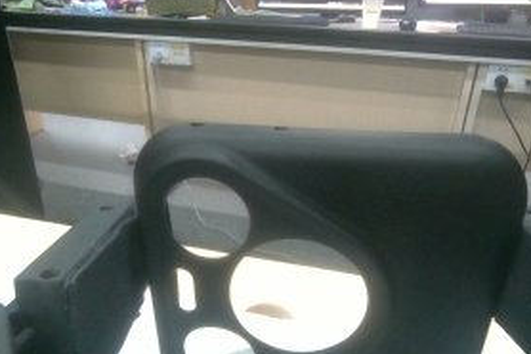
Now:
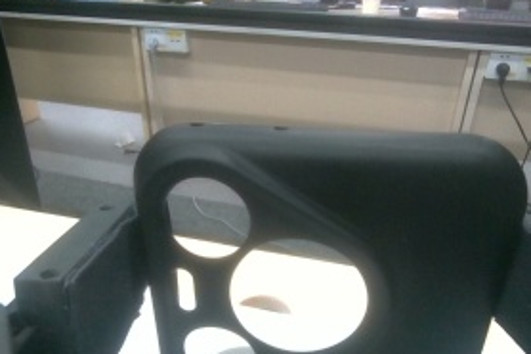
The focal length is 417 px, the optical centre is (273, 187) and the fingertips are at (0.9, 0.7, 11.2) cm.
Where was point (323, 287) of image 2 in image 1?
[323, 294]
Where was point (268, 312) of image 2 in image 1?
[270, 318]
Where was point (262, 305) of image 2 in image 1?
[265, 311]
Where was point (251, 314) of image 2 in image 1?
[253, 319]
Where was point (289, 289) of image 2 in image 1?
[290, 296]
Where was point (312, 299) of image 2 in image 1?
[313, 305]
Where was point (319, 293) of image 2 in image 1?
[320, 299]
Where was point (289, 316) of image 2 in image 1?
[291, 322]
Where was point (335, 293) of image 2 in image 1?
[335, 298]
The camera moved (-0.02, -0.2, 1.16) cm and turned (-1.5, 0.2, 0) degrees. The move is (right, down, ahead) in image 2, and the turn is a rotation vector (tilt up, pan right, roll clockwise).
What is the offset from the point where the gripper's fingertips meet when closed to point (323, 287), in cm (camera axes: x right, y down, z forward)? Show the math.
Same point in image 1: (323, 294)
Lens distortion: small
Corrected for the turn = (323, 294) rotated by (1.5, -0.2, 0) degrees = (321, 282)
Disparity in y = 282 - 287 = -5 px, too small to triangulate
Depth: about 36.2 cm
Right of the camera = (x - centre x) * depth / focal length = (323 - 273) * 36.2 / 417 = 4.3 cm
Down from the camera = (y - centre y) * depth / focal length = (287 - 187) * 36.2 / 417 = 8.7 cm
Offset = (right, down, depth) - fingertips = (4.3, 8.7, 36.2) - (0.9, 0.7, 11.2) = (3.4, 8.0, 25.0) cm
If I closed now, would that point be between the fingertips? no
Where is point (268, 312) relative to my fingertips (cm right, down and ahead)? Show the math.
Same point in image 1: (270, 318)
Lens distortion: small
Corrected for the turn = (270, 318) rotated by (1.5, -0.2, 0) degrees = (269, 306)
Disparity in y = 306 - 312 = -6 px, too small to triangulate
Depth: about 32.1 cm
Right of the camera = (x - centre x) * depth / focal length = (268 - 273) * 32.1 / 417 = -0.4 cm
Down from the camera = (y - centre y) * depth / focal length = (312 - 187) * 32.1 / 417 = 9.6 cm
Offset = (right, down, depth) - fingertips = (-0.4, 9.6, 32.1) - (0.9, 0.7, 11.2) = (-1.3, 8.9, 20.9) cm
If I closed now, would that point be between the fingertips? no
